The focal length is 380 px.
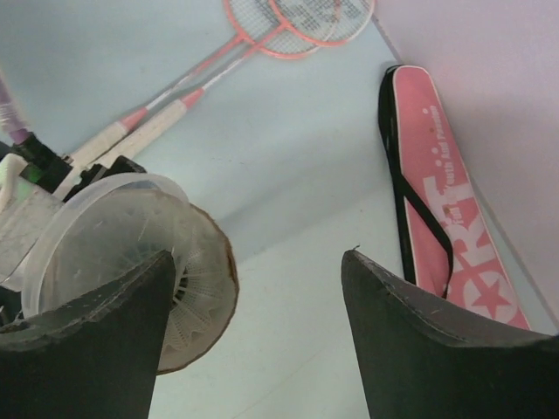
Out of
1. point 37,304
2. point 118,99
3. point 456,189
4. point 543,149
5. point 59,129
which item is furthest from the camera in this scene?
point 456,189

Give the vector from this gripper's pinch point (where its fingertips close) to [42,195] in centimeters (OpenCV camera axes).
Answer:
(-9.0, -2.4, 0.3)

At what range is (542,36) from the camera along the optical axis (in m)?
0.57

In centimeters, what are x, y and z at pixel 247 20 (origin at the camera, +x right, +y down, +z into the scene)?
(-5.6, -32.7, 64.6)

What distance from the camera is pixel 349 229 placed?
0.62 meters

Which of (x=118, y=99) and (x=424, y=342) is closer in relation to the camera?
(x=424, y=342)

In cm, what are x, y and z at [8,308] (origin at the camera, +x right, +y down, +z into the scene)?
(-32.6, 11.9, 42.8)

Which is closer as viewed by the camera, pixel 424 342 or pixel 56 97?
pixel 424 342

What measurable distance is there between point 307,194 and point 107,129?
1.029ft

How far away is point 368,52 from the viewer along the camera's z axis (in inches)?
28.82

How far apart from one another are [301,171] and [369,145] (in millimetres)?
147

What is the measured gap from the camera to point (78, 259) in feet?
0.42

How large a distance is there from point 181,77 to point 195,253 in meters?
0.51

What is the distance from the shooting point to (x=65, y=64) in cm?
52.2

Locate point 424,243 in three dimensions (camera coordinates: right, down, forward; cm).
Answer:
(24.7, 5.8, 65.5)

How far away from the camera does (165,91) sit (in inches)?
22.22

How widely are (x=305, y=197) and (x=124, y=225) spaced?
486 millimetres

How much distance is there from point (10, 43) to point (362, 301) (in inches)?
24.28

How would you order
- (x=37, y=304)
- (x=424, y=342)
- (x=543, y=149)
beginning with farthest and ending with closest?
(x=543, y=149), (x=37, y=304), (x=424, y=342)

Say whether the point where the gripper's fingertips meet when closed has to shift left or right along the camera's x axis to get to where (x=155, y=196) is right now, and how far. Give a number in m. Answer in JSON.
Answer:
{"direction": "left", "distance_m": 0.035}

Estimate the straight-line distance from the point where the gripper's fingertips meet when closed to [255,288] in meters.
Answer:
0.41

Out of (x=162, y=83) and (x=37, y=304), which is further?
(x=162, y=83)

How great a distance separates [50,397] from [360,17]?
31.90 inches

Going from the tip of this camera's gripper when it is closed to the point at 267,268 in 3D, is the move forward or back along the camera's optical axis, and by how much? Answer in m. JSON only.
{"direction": "forward", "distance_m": 0.410}

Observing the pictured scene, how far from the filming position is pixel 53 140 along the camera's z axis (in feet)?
1.61

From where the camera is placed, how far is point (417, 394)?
7.9 centimetres

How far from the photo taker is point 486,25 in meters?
0.62
